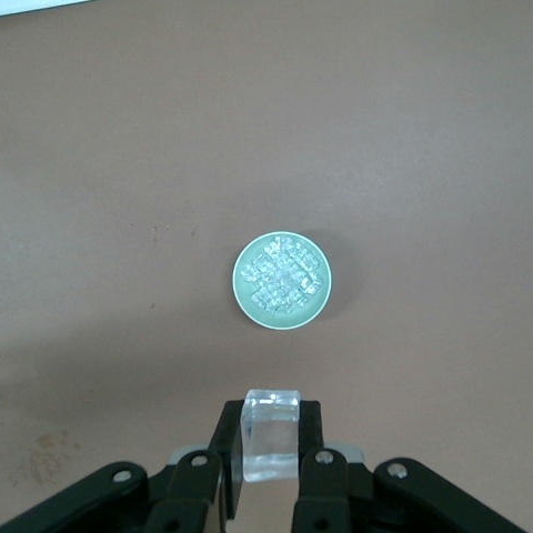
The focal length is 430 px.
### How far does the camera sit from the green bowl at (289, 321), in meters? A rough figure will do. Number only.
0.60

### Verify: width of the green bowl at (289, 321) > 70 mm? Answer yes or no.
yes

